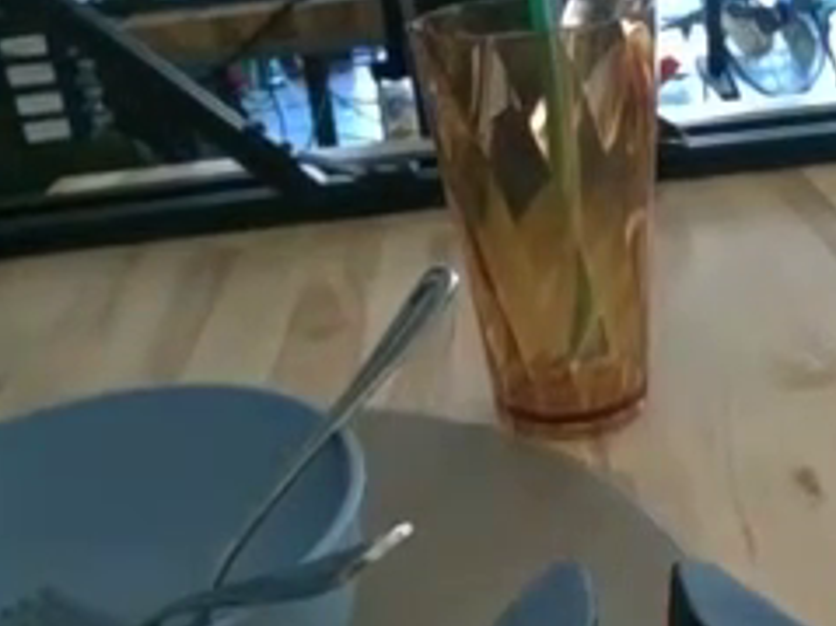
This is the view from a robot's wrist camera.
how long is the amber tumbler
I need it in inches. A rough figure will do. Leave out the unit.
6

Tell me if the amber tumbler would slide into a 1 in opening without touching the sides. Write 1 for yes and 0 for no.
0

How far is the blue bowl from me, looking through this camera? I need it in inches. A rough figure will do. Leave out the unit.
14

